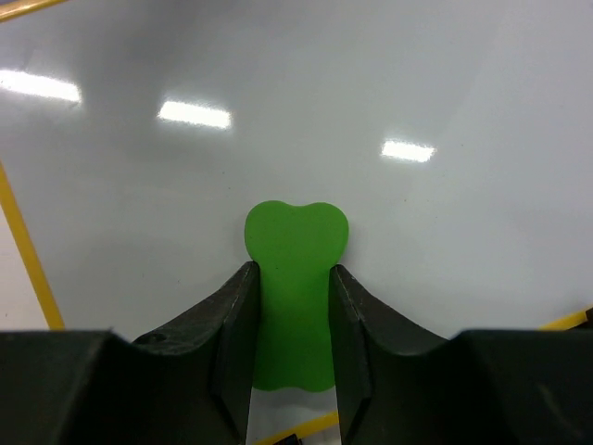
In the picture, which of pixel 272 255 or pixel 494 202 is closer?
pixel 272 255

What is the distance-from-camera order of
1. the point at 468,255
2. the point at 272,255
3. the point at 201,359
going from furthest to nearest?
the point at 468,255 → the point at 272,255 → the point at 201,359

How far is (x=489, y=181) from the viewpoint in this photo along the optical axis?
0.162 meters

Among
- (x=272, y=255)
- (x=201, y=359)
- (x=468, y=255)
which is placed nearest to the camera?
(x=201, y=359)

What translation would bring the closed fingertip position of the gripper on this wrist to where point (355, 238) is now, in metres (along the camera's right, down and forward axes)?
(0.029, -0.011, 0.009)

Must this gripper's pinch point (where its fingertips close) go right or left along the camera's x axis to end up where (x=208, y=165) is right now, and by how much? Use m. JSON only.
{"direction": "left", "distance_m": 0.033}

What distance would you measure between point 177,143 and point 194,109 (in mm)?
16

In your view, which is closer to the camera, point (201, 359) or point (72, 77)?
point (201, 359)

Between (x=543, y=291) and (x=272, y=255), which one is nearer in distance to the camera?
(x=272, y=255)

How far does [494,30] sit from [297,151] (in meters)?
0.107

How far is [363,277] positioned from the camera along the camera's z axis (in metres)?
0.160

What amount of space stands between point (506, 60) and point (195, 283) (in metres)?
0.170

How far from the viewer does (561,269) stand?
0.163m

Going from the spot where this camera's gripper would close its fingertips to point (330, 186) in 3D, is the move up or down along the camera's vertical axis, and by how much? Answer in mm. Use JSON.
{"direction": "up", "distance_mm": 33}

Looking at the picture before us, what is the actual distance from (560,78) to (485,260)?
0.091 meters

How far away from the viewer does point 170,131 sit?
152mm

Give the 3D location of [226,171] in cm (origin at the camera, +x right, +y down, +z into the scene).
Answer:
(-2.9, -2.1, 15.3)

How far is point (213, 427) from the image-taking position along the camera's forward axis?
7.3 centimetres

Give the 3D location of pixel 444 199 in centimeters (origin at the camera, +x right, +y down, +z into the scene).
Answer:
(6.6, -0.9, 16.0)

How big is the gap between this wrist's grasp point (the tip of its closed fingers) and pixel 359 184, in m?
0.047

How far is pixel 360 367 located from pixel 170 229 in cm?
10.5

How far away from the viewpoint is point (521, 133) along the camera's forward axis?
0.163 m

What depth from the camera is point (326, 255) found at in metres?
0.142

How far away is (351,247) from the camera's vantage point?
0.159 metres

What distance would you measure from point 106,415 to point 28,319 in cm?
14.4

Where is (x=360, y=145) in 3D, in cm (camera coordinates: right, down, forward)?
(2.9, -3.3, 15.8)

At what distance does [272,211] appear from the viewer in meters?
0.142
